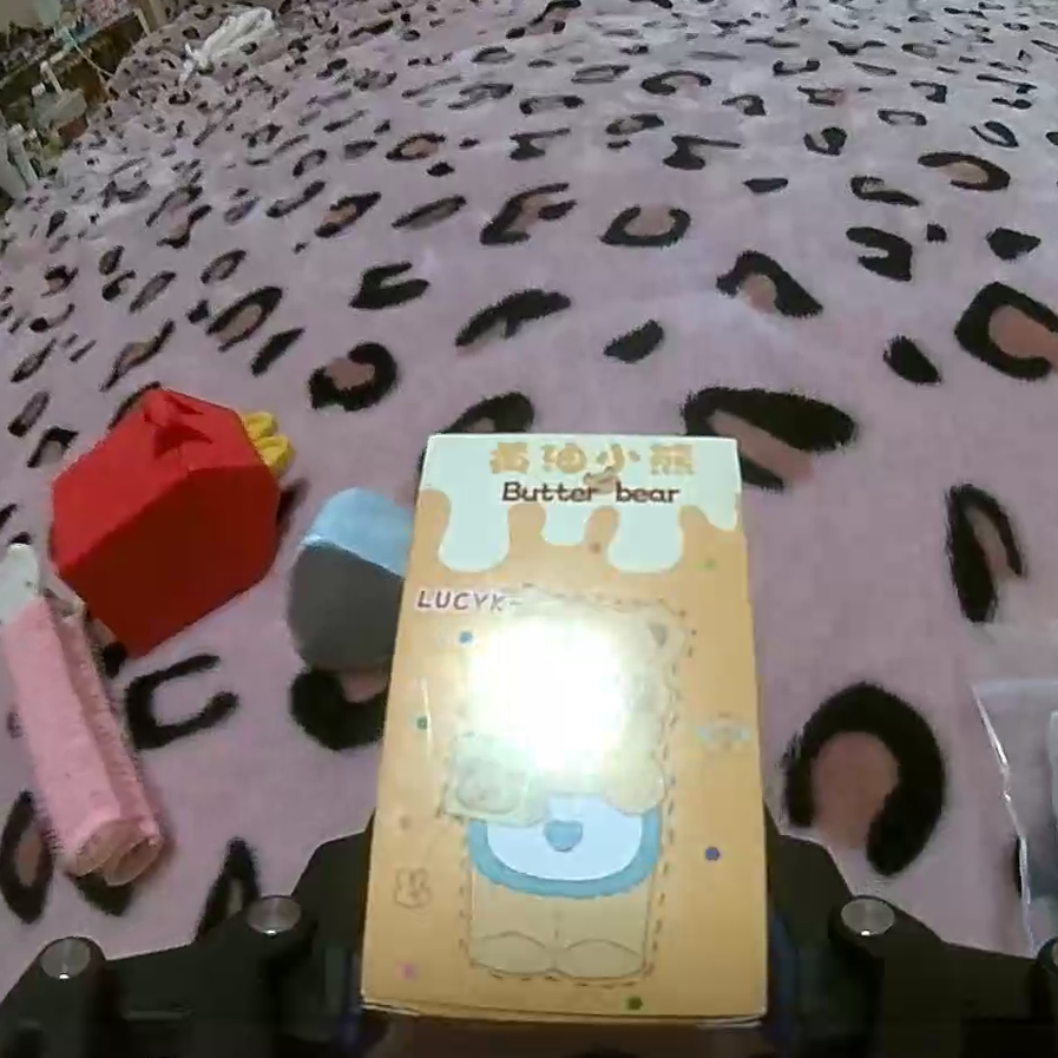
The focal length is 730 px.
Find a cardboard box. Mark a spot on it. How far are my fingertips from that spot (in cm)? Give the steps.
Where the fingertips would meet: at (573, 783), depth ≈ 12.9 cm
Cardboard box: at (572, 826), depth ≈ 7.6 cm
Ahead = object depth − fingertip depth = 7.6 − 12.9 = -5.3 cm
Right of the fingertips ≈ -0.1 cm
Down from the fingertips ≈ -1.0 cm
Distance = √(ahead² + right² + down²) = √((-5.3)² + (-0.1)² + (-1.0)²) = 5.4 cm
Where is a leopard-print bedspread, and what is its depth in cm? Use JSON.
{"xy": [1025, 320], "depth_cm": 16.3}
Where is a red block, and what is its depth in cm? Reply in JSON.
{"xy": [166, 511], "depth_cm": 15.2}
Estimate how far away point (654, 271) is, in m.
0.206
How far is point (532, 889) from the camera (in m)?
0.073
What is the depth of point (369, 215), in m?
0.277
